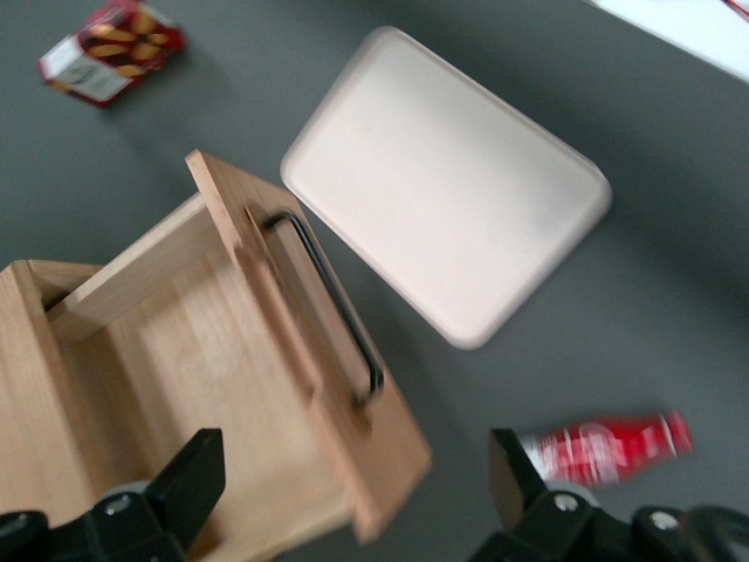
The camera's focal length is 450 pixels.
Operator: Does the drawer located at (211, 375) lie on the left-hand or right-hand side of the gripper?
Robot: left
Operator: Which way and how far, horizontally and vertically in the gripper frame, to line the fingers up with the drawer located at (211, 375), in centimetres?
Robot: left: 15.4, down: 7.2
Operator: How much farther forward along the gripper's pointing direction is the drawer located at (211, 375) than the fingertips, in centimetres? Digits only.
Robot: 26.9
